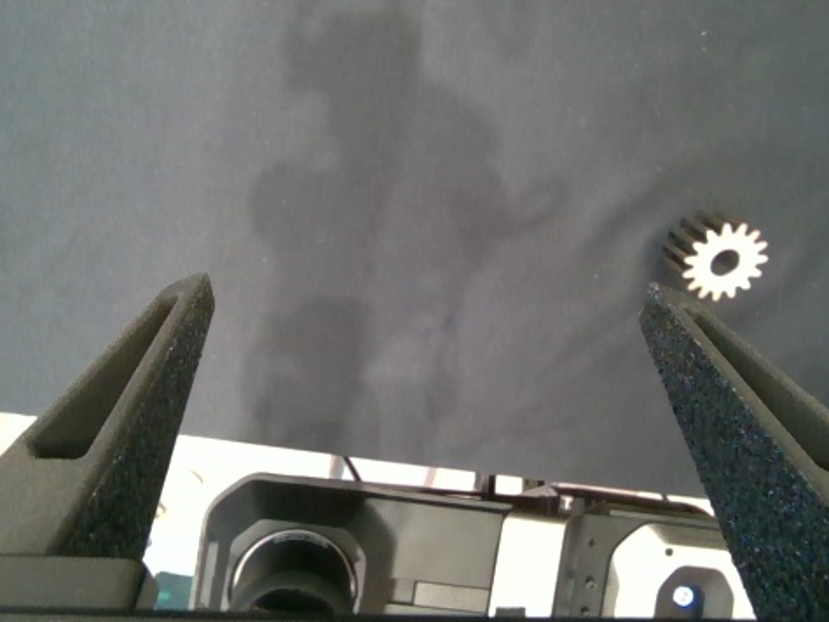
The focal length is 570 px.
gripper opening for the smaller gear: 2 in
